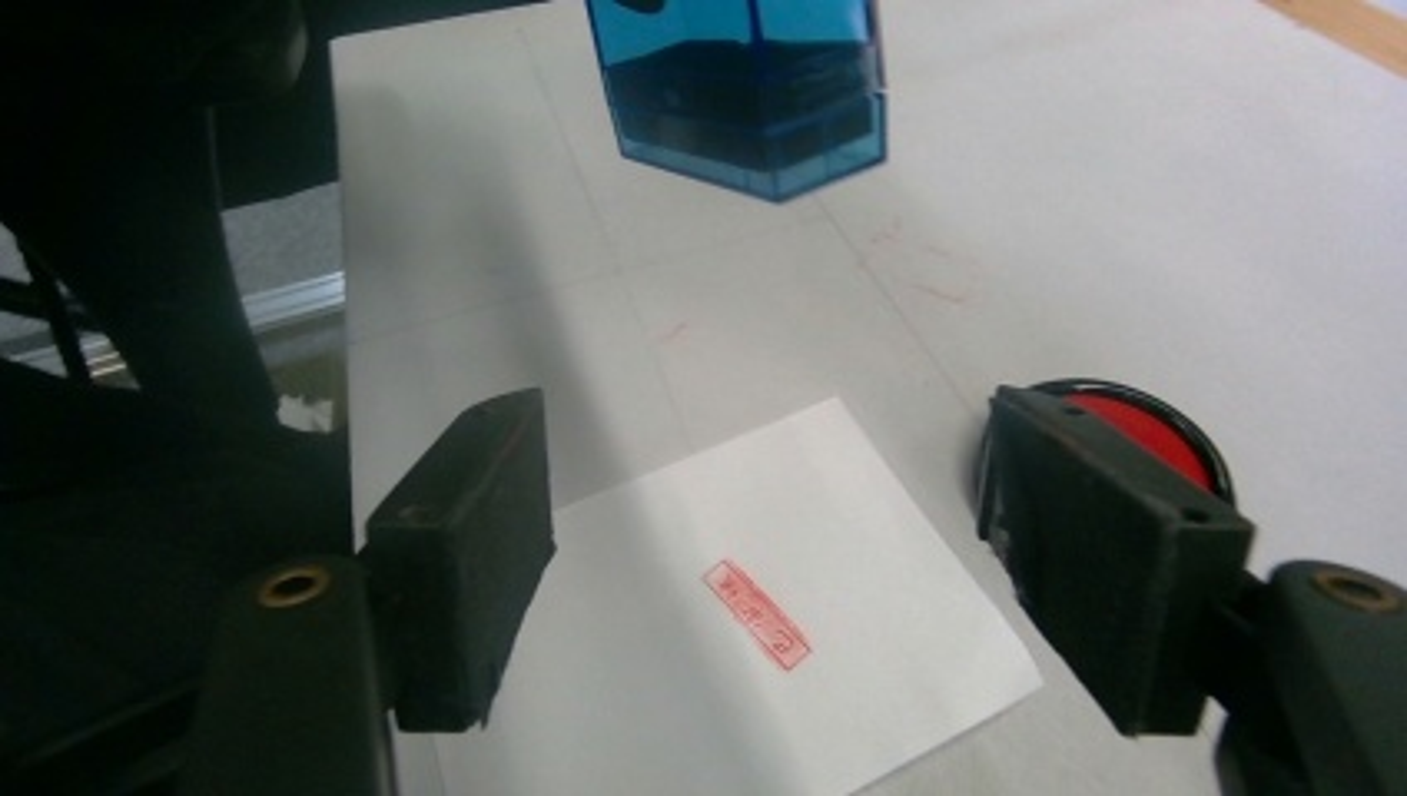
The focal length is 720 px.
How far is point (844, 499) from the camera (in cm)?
22.1
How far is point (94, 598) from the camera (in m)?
0.217
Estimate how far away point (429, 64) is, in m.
0.390
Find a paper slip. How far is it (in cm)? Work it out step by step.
Pixel: (768, 641)
Edges: (443, 757), (950, 551)
Span in the image = √((950 − 443)² + (757 − 551)²) = 547 px
Real span ≈ 14.8 cm
Depth = focal length × real span ÷ span in the image = 720 × 14.8 ÷ 547 = 19.5 cm
